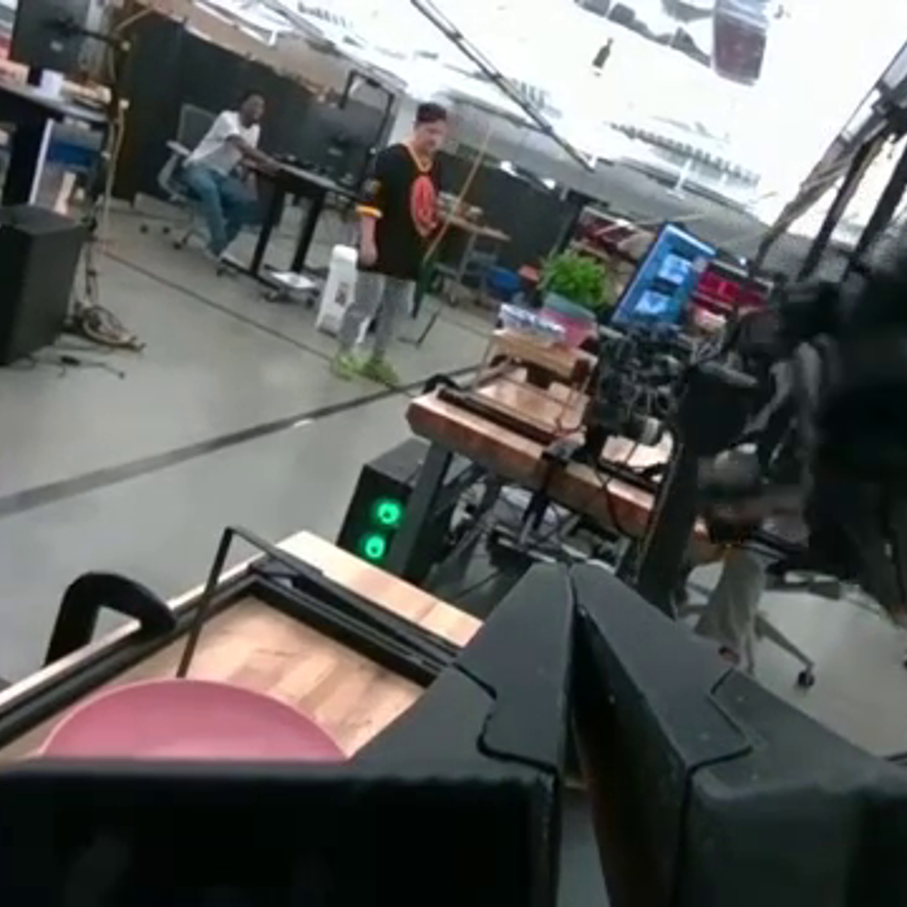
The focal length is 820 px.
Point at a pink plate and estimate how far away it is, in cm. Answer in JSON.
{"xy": [162, 719], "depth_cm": 55.7}
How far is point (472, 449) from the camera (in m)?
1.916
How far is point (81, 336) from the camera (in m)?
4.094
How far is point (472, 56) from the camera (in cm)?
518.8
